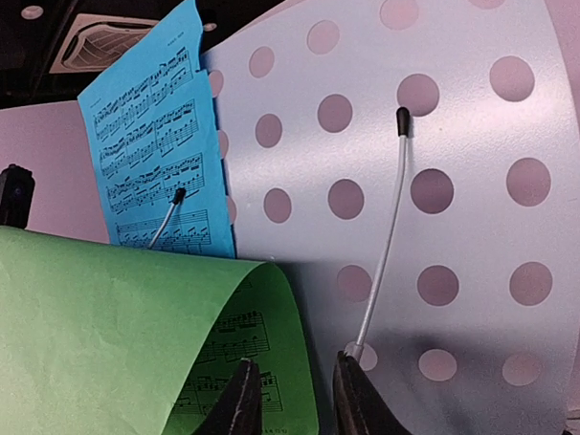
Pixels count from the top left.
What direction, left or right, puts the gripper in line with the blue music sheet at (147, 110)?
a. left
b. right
a
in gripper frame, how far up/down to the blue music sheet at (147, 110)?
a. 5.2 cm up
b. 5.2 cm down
a
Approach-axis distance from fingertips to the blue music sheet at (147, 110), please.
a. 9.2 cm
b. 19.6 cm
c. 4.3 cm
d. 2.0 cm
b
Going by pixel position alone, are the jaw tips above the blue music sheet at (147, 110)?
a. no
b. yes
a
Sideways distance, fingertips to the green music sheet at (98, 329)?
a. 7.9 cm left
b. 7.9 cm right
a
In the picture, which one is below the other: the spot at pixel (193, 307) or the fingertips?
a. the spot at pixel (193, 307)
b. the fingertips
b
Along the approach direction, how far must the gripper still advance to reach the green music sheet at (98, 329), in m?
0.014 m
